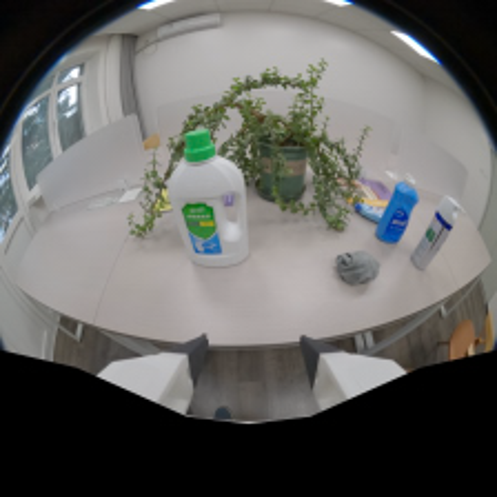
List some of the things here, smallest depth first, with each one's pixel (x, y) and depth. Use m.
1. white detergent bottle: [207, 198]; 0.268 m
2. gray cloth: [360, 267]; 0.318 m
3. green potted plant: [271, 151]; 0.357 m
4. blue bottle: [393, 222]; 0.374 m
5. wooden chair: [149, 143]; 1.600 m

